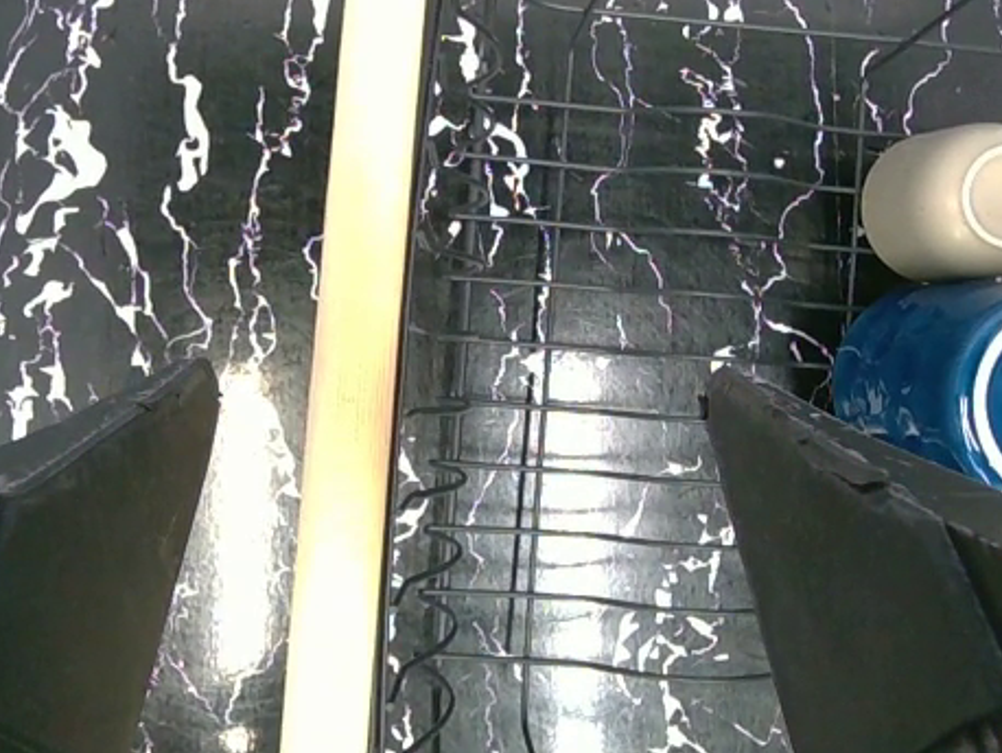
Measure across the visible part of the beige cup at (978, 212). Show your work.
Real size ≈ 5.9 cm
Endpoints: (976, 126), (981, 276)
Size in pixels = √((981 − 976)² + (276 − 126)²) = 150 px
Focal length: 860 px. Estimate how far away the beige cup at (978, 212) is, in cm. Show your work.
Depth = focal length × real size / size in pixels = 860 × 5.9 / 150 = 33.8 cm
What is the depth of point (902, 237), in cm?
34.2
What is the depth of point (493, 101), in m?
0.392
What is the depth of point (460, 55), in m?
0.395
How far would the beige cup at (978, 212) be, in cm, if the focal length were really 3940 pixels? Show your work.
Depth = focal length × real size / size in pixels = 3940 × 5.9 / 150 = 155.0 cm
